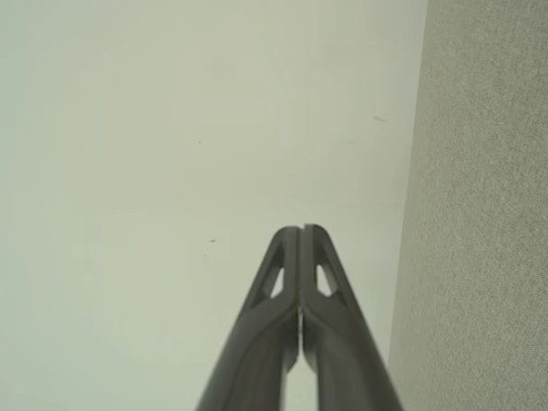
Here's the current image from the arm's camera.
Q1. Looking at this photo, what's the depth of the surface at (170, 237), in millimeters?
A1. 567 millimeters

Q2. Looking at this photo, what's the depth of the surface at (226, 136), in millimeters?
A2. 533 millimeters

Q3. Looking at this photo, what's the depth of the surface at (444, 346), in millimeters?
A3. 342 millimeters

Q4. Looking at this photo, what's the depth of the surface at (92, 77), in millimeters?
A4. 509 millimeters

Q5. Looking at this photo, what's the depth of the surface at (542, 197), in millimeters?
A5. 208 millimeters

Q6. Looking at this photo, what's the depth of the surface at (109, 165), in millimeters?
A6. 535 millimeters

